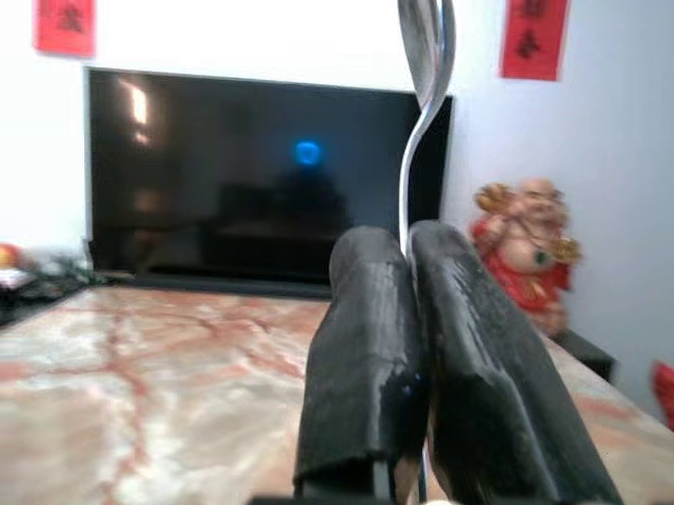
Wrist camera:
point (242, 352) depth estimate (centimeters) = 60.3
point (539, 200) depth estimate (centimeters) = 119.3
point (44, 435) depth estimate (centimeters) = 39.8
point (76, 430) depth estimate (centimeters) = 40.6
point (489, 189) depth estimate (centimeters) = 125.2
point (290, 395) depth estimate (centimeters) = 49.8
